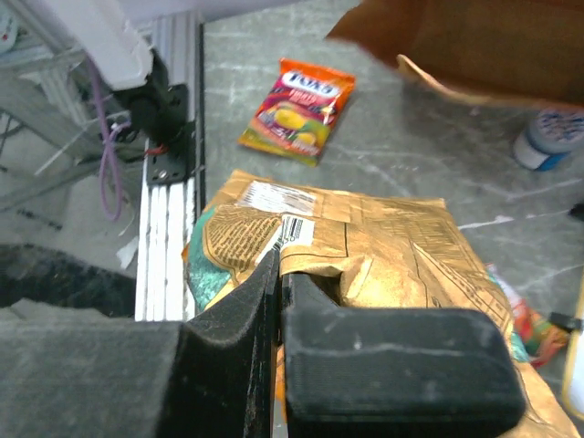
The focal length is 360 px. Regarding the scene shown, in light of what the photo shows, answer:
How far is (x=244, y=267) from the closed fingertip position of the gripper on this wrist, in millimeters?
25

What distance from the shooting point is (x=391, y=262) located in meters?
0.132

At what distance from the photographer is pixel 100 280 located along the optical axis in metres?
1.018

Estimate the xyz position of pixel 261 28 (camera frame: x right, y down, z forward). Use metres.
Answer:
(-0.072, -0.361, 0.686)

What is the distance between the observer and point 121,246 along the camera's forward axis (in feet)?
4.705

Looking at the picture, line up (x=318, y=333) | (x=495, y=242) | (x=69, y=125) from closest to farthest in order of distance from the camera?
(x=318, y=333) < (x=495, y=242) < (x=69, y=125)

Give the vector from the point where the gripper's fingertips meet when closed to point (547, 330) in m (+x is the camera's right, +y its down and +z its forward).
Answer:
(0.288, 0.115, 0.258)

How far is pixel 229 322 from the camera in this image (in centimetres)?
7.8

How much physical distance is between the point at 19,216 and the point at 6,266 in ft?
2.771

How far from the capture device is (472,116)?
1.797ft

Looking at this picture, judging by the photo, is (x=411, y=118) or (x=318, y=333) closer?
(x=318, y=333)

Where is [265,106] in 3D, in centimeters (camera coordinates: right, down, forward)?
(-5.5, -18.1, 58.8)

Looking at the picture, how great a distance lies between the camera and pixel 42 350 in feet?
0.106

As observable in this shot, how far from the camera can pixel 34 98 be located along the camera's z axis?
3.566 feet

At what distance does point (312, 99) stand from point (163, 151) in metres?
0.260

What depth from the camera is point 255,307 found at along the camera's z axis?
87 mm

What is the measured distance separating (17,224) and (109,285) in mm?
855

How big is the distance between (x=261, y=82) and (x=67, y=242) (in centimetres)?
128.9

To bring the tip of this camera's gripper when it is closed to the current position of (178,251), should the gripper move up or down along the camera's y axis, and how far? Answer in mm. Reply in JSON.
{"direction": "down", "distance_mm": 36}

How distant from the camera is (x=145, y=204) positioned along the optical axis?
22.69 inches

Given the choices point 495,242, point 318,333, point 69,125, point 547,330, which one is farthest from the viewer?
point 69,125

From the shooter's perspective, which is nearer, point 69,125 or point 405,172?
point 405,172

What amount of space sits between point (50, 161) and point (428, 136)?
1.888 m

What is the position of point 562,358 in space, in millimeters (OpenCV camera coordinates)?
(307, 165, 413)

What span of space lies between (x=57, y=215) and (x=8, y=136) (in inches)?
29.01

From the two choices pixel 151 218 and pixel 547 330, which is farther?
pixel 151 218

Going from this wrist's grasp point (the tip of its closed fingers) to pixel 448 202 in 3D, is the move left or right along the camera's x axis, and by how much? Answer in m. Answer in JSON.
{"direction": "right", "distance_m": 0.214}
